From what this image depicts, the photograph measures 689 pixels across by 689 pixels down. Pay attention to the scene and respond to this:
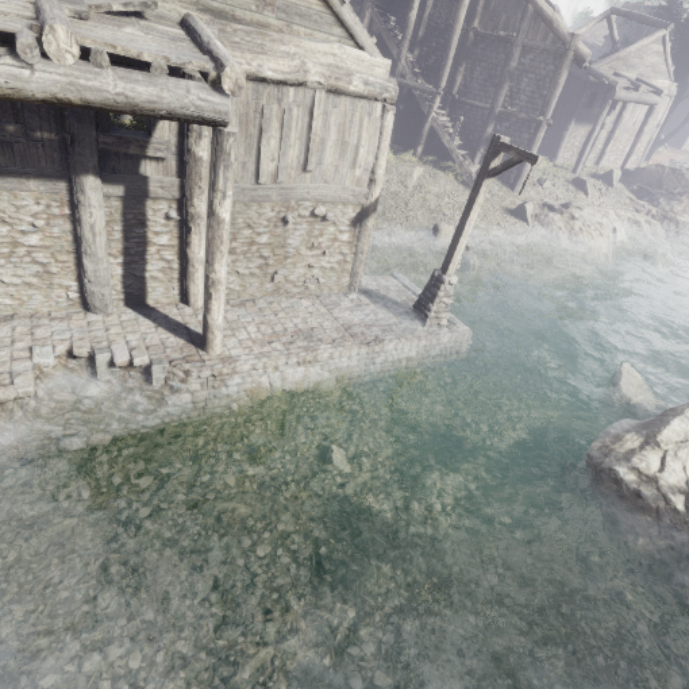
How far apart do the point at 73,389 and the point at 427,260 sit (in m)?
13.2

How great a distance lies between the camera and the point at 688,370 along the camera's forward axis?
15.6m

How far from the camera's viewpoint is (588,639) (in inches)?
284

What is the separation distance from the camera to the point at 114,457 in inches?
321

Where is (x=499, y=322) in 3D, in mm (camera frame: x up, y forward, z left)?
(757, 15361, -5397)

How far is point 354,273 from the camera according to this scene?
13226 millimetres

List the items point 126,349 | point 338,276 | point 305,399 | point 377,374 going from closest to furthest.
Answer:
point 126,349 < point 305,399 < point 377,374 < point 338,276

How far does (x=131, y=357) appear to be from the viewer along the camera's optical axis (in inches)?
341

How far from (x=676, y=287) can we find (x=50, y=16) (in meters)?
25.7

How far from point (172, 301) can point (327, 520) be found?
21.3 ft

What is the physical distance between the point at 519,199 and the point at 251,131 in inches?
733

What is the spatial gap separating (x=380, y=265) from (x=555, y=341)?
22.0ft

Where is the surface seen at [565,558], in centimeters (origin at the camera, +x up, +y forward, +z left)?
(-418, 843, -428)

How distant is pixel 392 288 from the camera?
14.5 meters

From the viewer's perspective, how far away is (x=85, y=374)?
882cm

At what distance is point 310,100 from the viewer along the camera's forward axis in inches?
382

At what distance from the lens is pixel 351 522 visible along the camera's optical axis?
813cm

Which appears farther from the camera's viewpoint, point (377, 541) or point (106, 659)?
point (377, 541)

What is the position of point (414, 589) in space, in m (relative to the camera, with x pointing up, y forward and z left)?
(-4.21, 7.33, -1.18)

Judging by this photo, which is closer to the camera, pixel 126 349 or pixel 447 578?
pixel 447 578

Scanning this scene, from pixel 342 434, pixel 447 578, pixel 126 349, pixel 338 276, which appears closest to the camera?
pixel 447 578

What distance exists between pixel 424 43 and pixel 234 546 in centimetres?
2547
